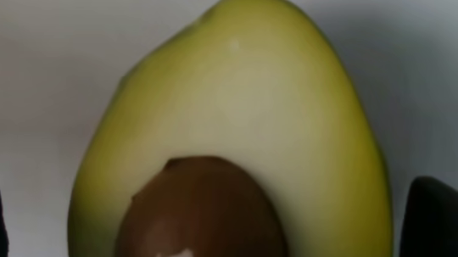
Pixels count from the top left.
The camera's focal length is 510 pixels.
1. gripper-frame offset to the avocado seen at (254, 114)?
Right: 0.9 cm; up: 2.5 cm; back: 0.6 cm
